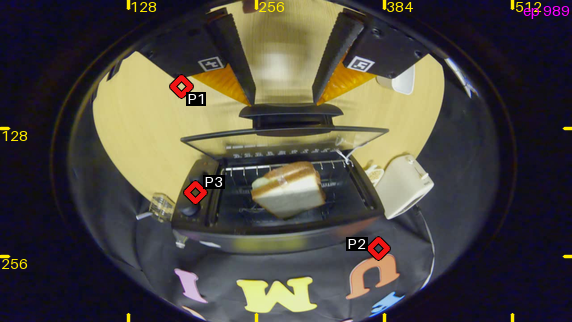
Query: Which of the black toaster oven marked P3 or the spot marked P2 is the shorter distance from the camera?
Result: the black toaster oven marked P3
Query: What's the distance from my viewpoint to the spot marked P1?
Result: 6.8 inches
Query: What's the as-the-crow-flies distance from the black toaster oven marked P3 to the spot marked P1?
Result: 8.3 inches
